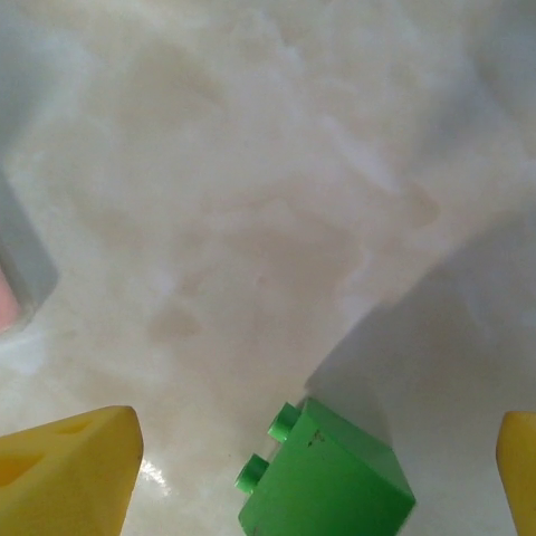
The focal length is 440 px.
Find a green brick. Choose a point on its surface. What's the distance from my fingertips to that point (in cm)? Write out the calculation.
Where the fingertips would meet: pixel (319, 432), depth ≈ 9.4 cm
Green brick: pixel (328, 482), depth ≈ 9.5 cm
Ahead = object depth - fingertip depth = 9.5 - 9.4 = 0.1 cm
Right of the fingertips ≈ 0.2 cm
Down from the fingertips ≈ 1.2 cm
Distance = √(ahead² + right² + down²) = √(0.1² + 0.2² + 1.2²) = 1.2 cm
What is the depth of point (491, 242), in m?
0.12
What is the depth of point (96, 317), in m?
0.13
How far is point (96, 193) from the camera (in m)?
0.13
